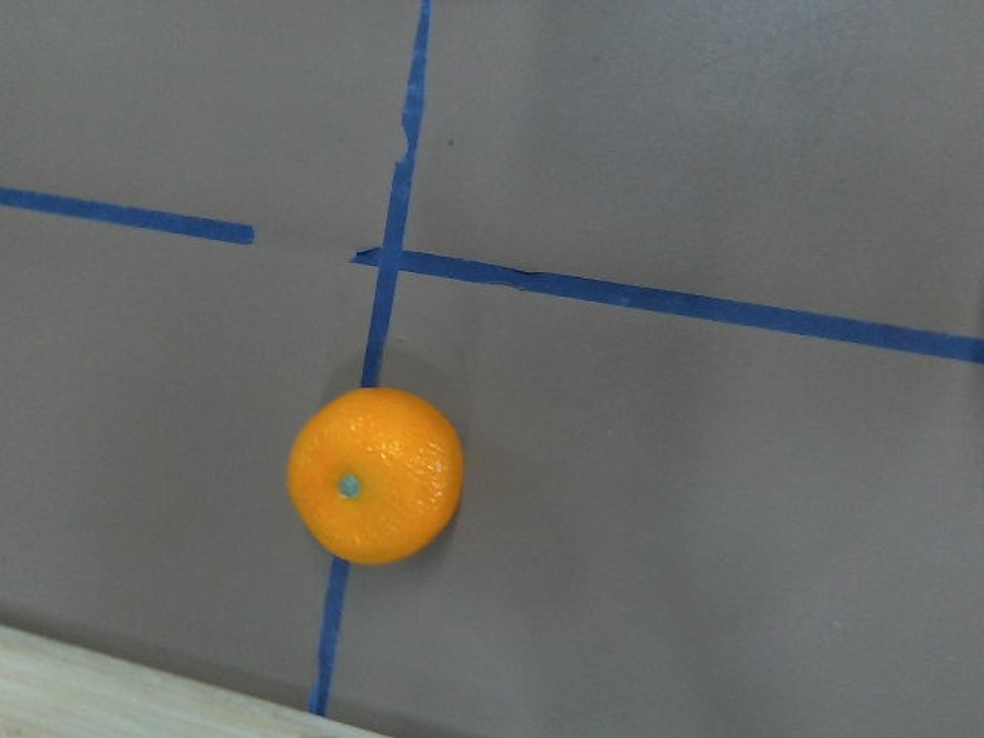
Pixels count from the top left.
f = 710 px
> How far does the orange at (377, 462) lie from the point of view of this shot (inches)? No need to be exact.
About 11 in from the camera.
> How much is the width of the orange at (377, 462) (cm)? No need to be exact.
About 7 cm, judging by the image.
